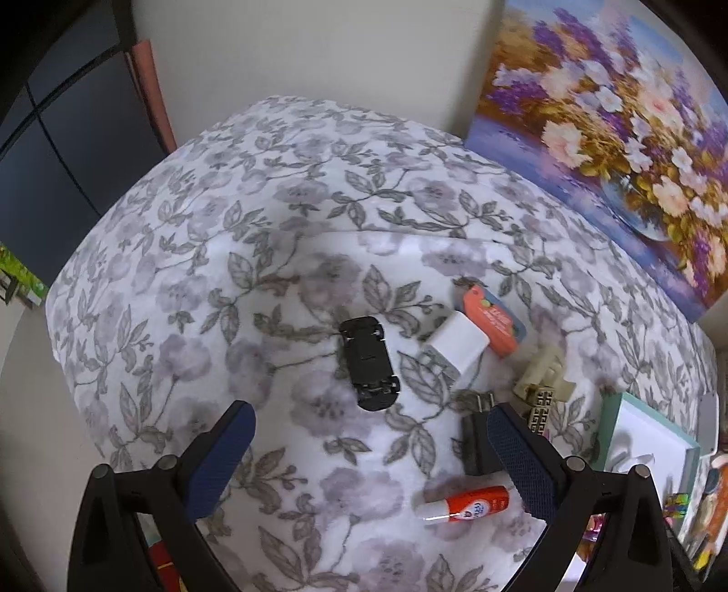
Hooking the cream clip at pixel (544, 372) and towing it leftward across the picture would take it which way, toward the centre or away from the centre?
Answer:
toward the centre
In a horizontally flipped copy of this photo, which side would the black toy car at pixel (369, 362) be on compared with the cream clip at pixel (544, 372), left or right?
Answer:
right
